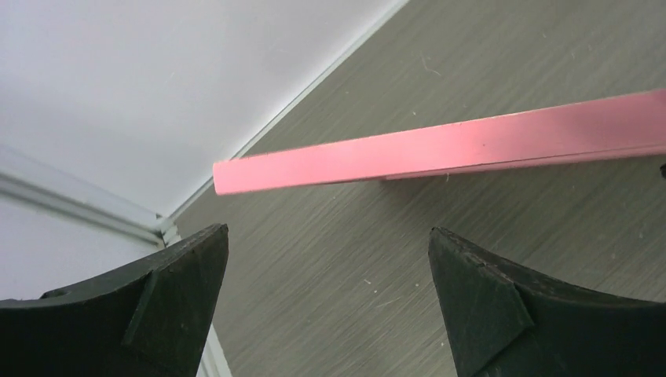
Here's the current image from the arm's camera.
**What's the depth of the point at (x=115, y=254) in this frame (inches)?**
23.2 inches

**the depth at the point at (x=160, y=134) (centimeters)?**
60.0 centimeters

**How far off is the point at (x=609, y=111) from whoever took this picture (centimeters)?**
13.2 centimeters

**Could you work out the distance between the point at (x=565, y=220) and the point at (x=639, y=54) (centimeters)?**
24.5 centimeters

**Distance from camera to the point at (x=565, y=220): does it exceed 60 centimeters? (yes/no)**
No

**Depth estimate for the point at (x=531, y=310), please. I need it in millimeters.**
73 millimeters

